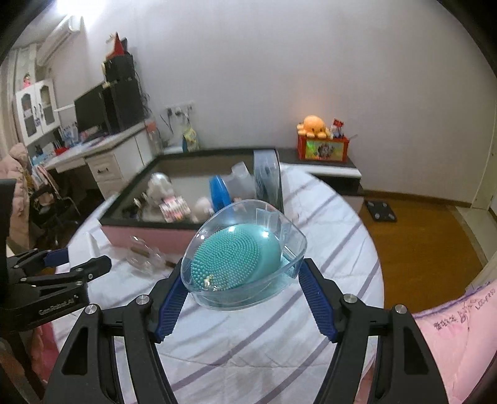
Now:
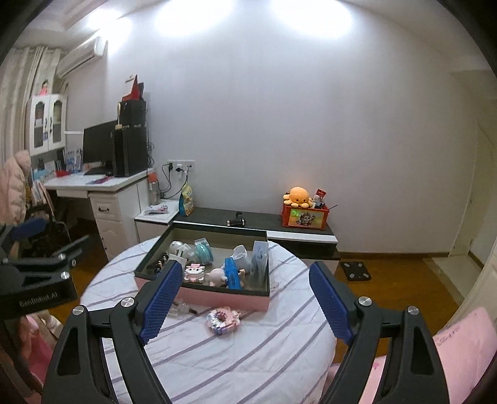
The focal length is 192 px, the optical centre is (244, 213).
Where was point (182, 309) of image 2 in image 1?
[155, 262]
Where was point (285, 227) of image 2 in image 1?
[302, 160]
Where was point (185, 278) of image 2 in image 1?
[166, 219]
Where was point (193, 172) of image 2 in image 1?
[194, 114]
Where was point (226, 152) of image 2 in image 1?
[227, 87]
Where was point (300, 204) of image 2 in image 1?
[316, 134]
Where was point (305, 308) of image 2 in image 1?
[342, 251]
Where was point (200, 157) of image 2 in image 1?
[200, 96]
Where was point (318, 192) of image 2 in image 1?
[335, 122]
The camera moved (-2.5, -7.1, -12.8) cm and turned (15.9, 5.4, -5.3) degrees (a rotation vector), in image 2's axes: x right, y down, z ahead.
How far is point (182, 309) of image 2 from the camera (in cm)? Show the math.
Same point in image 1: (155, 262)
Lens distortion: too large to triangulate
Depth by eye ≈ 32.0 cm
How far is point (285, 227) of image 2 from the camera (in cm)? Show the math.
Same point in image 1: (302, 160)
Lens distortion: small
Without the rotation = (302, 160) rotated by (-15.9, -5.4, 5.3) degrees = (283, 220)
Shift in y = 220 - 227 = -7 px, too small to triangulate
Depth by eye ≈ 133.8 cm
